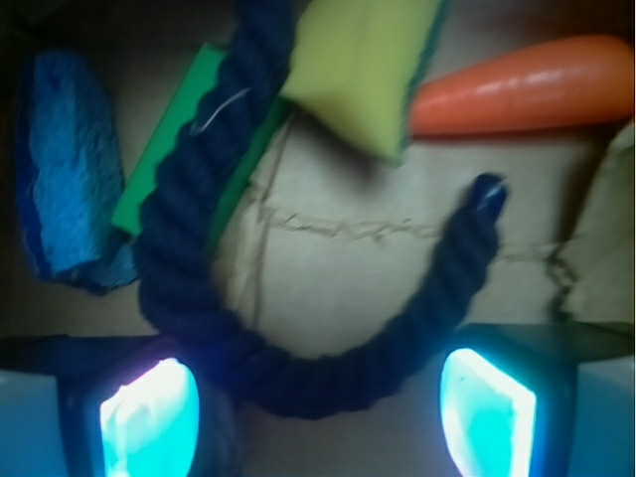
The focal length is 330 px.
**Question:** How far away does the carrot at pixel [528, 83] sit from the point where this was shot in cm? Round it.
**Answer:** 9

**Question:** How far from the camera would you say the yellow sponge at pixel [364, 65] is in cm? Round it.
**Answer:** 8

**Question:** Which is closer to where the photo was taken from, the blue sponge at pixel [66, 169] or the spot at pixel [143, 37]?
**Answer:** blue sponge at pixel [66, 169]

**Question:** Is the spot at pixel [270, 252] more than 4.6 centimeters from where the picture was taken?
**Answer:** Yes.

**Question:** please estimate depth for the spot at pixel [232, 91]
(Unit: cm) Round it.
**Answer:** 8

**Question:** How far off is the carrot at pixel [528, 83] from the blue sponge at pixel [66, 169] in cm? Round it.
**Answer:** 13

**Question:** Estimate how far from the lens the spot at pixel [78, 227] is. (Unit: cm) Round it.
**Answer:** 8

